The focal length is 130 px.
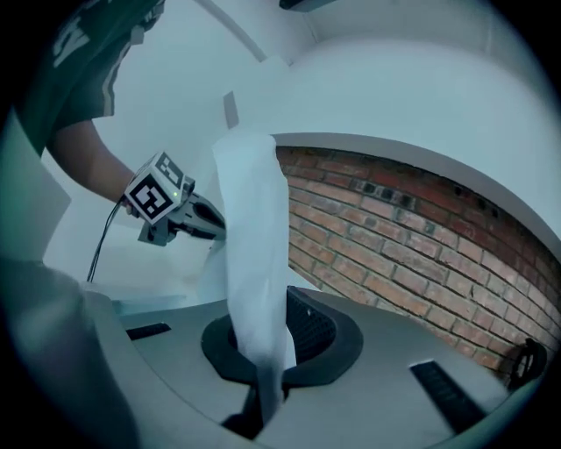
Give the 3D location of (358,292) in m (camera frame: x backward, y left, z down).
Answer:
(-0.367, -0.233, 0.224)

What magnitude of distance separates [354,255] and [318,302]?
0.39 meters

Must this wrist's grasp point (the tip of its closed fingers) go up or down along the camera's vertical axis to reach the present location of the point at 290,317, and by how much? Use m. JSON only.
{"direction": "down", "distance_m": 0.023}

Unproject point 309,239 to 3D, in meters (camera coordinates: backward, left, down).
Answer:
(-0.503, -0.093, 0.065)

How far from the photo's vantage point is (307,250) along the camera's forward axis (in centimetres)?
49.8

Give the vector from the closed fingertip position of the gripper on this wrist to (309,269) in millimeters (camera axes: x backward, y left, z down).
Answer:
(-367, -97, 121)

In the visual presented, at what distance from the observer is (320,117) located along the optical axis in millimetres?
433

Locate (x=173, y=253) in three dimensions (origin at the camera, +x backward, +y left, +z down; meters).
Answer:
(-0.447, 0.465, 0.128)

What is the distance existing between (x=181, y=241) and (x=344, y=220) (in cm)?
73.3

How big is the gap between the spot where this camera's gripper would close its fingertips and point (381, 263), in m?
0.40

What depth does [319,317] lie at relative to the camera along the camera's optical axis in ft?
0.22

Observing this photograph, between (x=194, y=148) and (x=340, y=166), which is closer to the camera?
(x=340, y=166)

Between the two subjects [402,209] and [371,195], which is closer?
[402,209]

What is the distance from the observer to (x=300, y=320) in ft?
0.27

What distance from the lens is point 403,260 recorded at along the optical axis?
319 mm

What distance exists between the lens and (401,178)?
36.7 centimetres

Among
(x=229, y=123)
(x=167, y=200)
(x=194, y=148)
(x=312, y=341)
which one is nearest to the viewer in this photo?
(x=312, y=341)

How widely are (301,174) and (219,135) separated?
584 millimetres

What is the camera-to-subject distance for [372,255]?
0.38 metres

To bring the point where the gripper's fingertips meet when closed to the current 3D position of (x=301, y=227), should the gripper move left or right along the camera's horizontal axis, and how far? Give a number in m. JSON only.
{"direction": "right", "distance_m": 0.073}

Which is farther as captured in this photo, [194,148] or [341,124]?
[194,148]

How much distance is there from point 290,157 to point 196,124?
59.3 centimetres

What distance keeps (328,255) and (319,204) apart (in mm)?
201

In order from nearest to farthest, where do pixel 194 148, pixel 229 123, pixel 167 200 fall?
1. pixel 167 200
2. pixel 194 148
3. pixel 229 123

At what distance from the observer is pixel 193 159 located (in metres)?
0.63

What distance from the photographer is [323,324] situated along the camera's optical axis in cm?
6.3

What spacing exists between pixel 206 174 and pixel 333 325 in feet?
2.91
